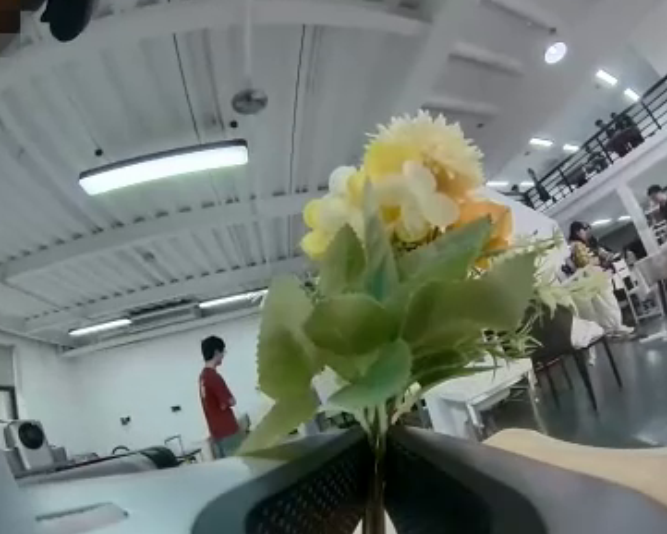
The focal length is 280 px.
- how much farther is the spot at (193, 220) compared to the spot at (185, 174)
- About 0.45 m
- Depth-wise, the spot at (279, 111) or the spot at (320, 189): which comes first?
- The spot at (279, 111)
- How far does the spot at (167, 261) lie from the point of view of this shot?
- About 3.52 m
